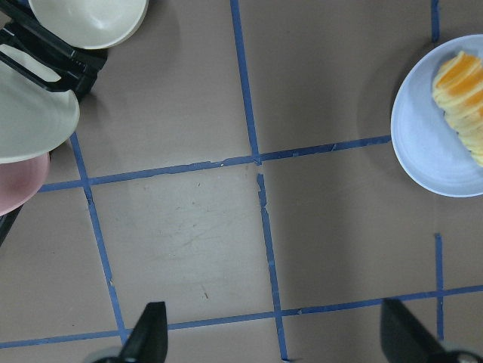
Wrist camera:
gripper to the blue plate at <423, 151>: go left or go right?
right
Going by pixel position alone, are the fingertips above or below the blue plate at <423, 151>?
below
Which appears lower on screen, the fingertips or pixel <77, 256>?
the fingertips
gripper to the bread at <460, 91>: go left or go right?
right
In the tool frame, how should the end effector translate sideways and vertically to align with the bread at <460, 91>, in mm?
right 241 / up 138
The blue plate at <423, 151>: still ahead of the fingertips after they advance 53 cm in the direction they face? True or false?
false
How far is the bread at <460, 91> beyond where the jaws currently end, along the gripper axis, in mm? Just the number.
261
